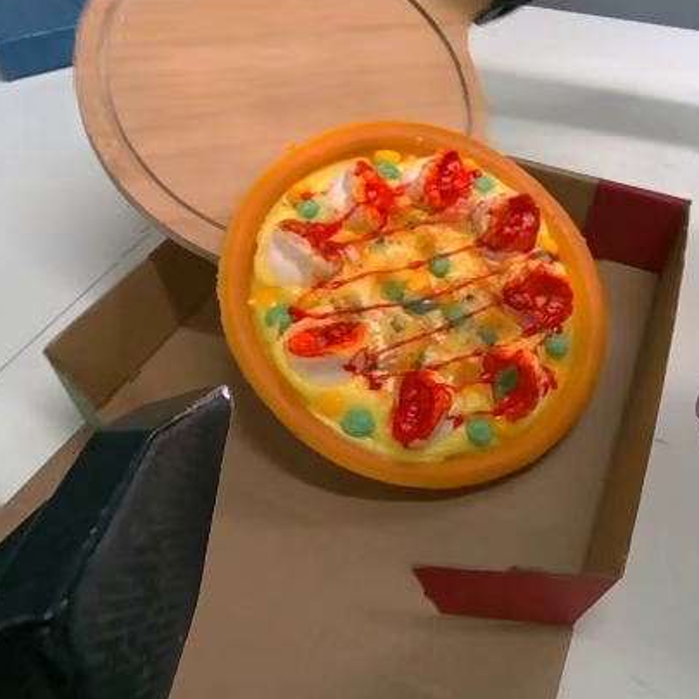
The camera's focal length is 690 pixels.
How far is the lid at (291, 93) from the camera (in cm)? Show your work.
Physical span ≈ 19.2 cm
Edges: (78, 93), (480, 93)
Span in the image = 480 - 78 = 402 px
Depth = focal length · physical span / span in the image = 690 · 19.2 / 402 = 33.0 cm
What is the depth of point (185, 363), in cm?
31.5
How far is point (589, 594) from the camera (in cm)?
21.3
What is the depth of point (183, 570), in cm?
8.0
